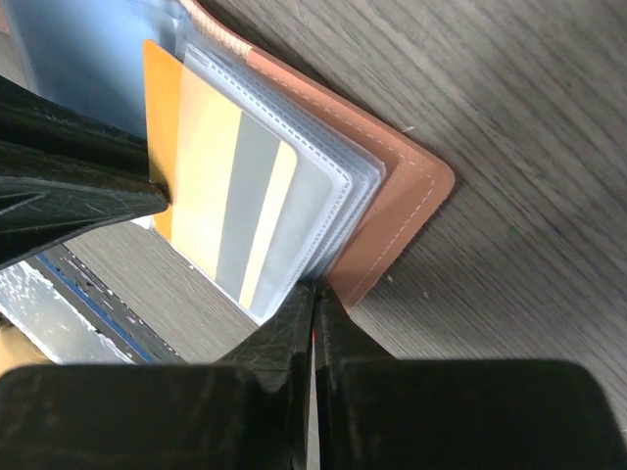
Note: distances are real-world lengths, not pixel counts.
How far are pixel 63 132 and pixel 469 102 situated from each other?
0.386ft

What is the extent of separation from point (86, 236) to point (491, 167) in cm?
25.1

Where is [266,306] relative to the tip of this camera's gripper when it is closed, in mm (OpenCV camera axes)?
(-17, 6, 6)

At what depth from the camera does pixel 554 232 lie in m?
0.091

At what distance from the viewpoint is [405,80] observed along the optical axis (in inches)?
3.53

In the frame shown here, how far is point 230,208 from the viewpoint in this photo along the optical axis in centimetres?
13.3

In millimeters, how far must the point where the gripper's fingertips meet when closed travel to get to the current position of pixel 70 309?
351

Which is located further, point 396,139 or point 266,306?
point 266,306

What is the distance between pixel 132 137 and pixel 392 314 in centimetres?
10.5

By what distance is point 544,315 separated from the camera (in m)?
0.106

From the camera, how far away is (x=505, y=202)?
0.093 metres

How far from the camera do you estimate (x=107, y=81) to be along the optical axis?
0.446 ft

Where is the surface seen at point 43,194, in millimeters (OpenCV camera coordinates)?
(-81, -12, 128)

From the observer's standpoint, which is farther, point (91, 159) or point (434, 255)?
point (91, 159)

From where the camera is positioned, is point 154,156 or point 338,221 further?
point 154,156

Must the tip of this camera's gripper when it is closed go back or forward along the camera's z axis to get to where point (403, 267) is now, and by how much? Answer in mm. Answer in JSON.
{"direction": "back", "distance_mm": 25}

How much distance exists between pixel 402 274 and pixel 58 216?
0.115m

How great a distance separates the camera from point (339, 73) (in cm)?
9.7

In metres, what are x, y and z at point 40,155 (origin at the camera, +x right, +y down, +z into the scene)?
(-0.079, -0.023, 0.123)

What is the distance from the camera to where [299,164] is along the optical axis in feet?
0.352

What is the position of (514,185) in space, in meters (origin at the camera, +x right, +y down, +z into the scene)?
(0.043, -0.011, 0.090)

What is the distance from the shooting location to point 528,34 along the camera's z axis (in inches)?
2.84

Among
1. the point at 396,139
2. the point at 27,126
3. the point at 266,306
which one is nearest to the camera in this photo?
the point at 396,139

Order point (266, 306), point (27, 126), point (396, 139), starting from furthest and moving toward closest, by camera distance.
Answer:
1. point (266, 306)
2. point (27, 126)
3. point (396, 139)

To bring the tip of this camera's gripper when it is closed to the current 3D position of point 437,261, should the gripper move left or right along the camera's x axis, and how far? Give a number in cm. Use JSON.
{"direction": "right", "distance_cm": 3.4}

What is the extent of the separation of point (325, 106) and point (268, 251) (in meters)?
0.052
